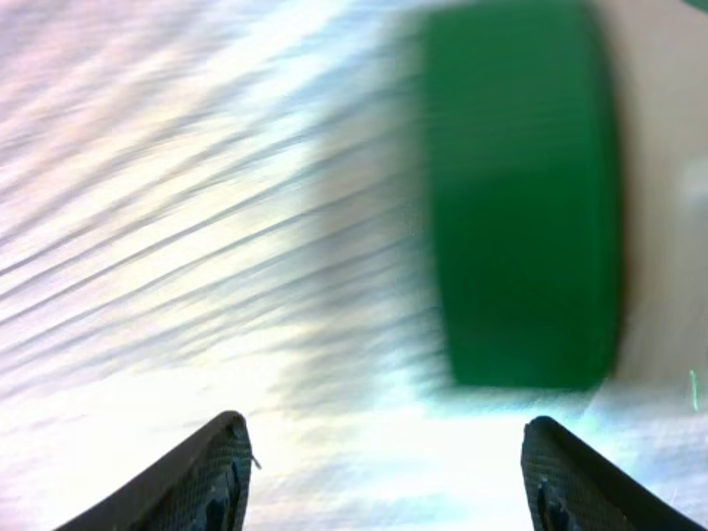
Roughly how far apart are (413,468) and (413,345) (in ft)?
0.163

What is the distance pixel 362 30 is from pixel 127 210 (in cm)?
8.8

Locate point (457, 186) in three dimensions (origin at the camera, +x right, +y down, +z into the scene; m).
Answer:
(0.027, -0.021, 0.123)

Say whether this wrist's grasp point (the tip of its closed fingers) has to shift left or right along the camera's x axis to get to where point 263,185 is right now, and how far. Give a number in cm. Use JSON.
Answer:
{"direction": "left", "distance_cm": 3.2}

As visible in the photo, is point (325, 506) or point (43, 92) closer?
point (43, 92)

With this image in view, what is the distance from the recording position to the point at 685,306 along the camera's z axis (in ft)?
0.396

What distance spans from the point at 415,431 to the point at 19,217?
0.475 ft

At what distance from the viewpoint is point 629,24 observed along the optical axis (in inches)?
3.96

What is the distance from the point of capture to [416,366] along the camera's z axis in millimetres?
148

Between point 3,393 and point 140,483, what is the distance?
0.553ft

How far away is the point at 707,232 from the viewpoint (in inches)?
4.43

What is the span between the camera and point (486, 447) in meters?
0.154

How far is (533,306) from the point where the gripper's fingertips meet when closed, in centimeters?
6.0

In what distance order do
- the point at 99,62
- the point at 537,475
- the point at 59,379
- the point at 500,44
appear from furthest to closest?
the point at 59,379
the point at 99,62
the point at 500,44
the point at 537,475

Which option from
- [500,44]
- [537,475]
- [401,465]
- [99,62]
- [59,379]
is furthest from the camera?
[59,379]

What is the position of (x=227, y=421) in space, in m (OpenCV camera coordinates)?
(-0.023, 0.028, 0.089)

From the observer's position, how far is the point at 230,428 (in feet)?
0.287

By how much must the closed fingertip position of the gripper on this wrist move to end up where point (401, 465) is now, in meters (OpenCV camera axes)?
(0.010, 0.035, 0.070)

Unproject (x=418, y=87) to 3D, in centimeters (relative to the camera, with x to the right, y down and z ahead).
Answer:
(1.6, -4.3, 11.6)

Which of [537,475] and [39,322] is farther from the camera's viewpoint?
[39,322]

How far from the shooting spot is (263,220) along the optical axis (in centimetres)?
14.0

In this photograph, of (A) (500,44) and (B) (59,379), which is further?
(B) (59,379)

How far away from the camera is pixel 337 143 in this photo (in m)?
0.126

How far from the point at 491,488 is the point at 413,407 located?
42 mm

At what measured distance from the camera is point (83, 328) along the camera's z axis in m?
0.173

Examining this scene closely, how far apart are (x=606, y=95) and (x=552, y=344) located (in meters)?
0.068

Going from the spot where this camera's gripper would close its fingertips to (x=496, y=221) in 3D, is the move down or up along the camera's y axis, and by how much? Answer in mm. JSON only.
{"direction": "up", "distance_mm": 46}
